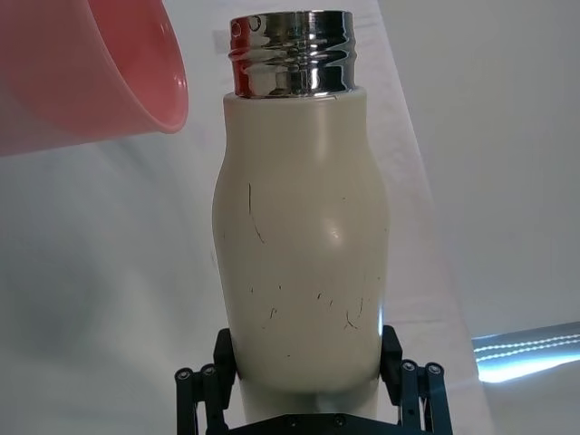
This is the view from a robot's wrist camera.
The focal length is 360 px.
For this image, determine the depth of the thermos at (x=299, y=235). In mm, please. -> 113 mm
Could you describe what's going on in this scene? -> A cream-coloured bottle with a shiny metal neck and some dark scratches sits between the black jaws of a gripper. A pink, cup-like container is partly in view at the upper left. The background is mostly pale, with a bright strip of light at the lower right.
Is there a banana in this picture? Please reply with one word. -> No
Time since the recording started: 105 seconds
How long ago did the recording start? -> The recording started 105 seconds ago.
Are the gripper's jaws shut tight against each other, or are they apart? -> The gripper's jaws are apart, with one on each side of the bottle.
